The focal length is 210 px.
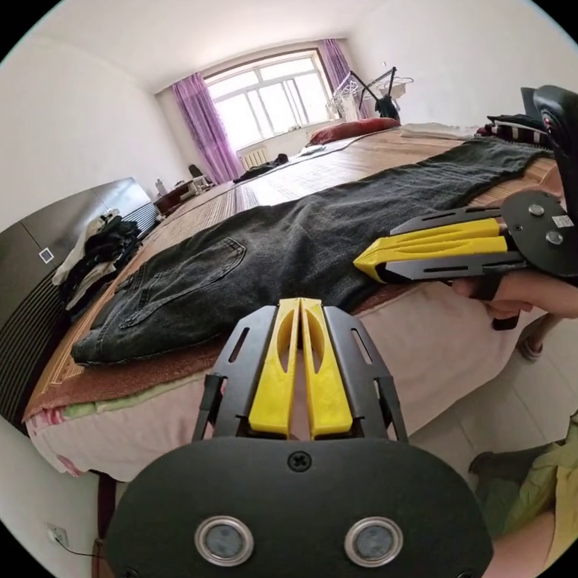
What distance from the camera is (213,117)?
4.102 metres

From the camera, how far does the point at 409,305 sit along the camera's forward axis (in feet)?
0.806

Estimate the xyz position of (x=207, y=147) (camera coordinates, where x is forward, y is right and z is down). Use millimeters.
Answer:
(4476, -2063, -3567)

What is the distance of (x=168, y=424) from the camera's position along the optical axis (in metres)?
0.255

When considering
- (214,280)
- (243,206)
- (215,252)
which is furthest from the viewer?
(243,206)

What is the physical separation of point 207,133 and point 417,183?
5820mm

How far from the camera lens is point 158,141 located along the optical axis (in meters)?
3.445

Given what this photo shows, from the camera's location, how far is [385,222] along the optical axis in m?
0.346

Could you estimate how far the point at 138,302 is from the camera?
419mm

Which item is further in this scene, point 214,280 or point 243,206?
point 243,206

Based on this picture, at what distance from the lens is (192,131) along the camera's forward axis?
13.658 ft

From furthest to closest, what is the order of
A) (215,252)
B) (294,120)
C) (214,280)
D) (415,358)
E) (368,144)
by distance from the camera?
(294,120)
(368,144)
(215,252)
(214,280)
(415,358)

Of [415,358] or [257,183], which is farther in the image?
[257,183]

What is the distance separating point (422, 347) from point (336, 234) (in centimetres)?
23.8

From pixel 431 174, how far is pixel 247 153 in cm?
585.6

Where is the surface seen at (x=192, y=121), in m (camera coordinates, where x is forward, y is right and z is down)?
(3.992, -2.418, -4.149)

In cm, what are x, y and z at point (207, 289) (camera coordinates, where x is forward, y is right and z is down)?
(34.1, -13.6, -0.1)

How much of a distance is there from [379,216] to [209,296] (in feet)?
1.118

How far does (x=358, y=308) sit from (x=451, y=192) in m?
0.381

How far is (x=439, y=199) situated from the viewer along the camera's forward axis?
1.183 feet

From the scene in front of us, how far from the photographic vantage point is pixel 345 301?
0.262 m

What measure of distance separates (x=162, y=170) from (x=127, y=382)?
4.594 metres

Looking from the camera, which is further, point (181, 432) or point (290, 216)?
point (290, 216)
